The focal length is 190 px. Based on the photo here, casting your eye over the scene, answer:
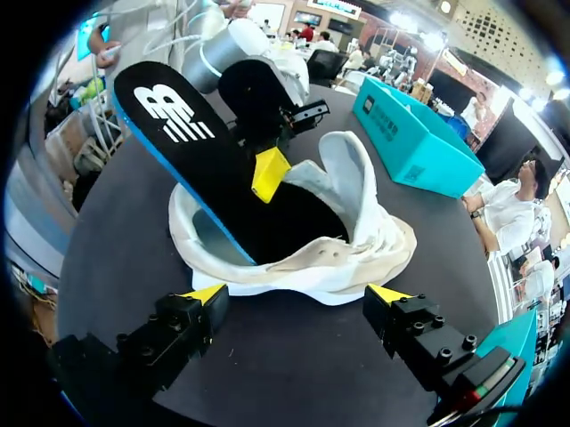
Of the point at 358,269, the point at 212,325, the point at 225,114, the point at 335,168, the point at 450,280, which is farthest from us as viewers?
the point at 225,114

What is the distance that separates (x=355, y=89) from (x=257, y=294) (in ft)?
6.811

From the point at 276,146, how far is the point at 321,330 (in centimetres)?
19.5

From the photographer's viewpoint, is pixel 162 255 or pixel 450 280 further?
pixel 450 280

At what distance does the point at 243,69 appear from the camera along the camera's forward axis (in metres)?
0.138

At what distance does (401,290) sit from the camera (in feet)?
0.754

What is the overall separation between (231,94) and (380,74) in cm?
499.8

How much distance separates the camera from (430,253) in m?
0.280

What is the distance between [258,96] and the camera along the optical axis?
0.163 metres

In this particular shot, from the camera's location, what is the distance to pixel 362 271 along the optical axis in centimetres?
17.6

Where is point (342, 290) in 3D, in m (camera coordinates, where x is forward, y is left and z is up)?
(0.183, -0.047, -0.075)

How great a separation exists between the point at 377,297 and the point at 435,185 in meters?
0.432

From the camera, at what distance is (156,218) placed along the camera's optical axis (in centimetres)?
21.2

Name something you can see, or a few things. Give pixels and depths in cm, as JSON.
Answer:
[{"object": "insole", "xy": [191, 133], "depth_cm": 8.5}]

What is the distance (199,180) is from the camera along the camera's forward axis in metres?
0.090

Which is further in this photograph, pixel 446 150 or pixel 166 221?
pixel 446 150

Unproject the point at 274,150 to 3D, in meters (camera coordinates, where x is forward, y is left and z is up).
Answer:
(0.139, 0.018, 0.053)

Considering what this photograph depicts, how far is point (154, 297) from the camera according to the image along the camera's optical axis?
159 mm
